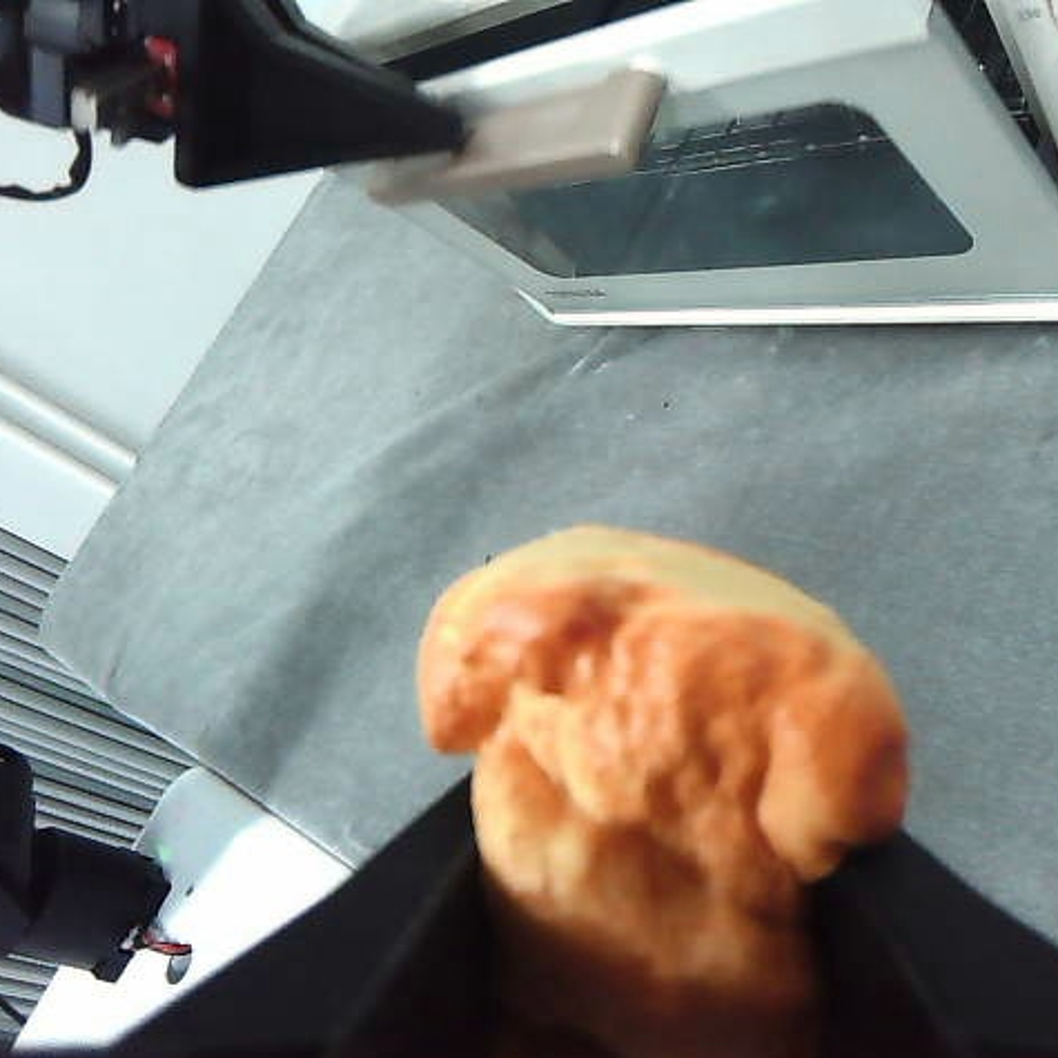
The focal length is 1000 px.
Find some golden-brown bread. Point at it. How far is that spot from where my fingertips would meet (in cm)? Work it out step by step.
Where the fingertips would meet: pixel (651, 772), depth ≈ 12.3 cm
Golden-brown bread: pixel (660, 738), depth ≈ 8.2 cm
Forward = object depth − fingertip depth = 8.2 − 12.3 = -4.1 cm
Right of the fingertips ≈ 0.0 cm
Down from the fingertips ≈ -1.3 cm
Straight-line distance = √(forward² + right² + down²) = √((-4.1)² + 0.0² + (-1.3)²) = 4.3 cm
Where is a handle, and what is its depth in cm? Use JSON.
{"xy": [549, 134], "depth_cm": 31.7}
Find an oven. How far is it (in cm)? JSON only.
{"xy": [760, 54], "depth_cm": 28.6}
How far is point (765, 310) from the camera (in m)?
0.441
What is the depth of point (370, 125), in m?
0.333
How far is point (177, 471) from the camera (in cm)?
78.7
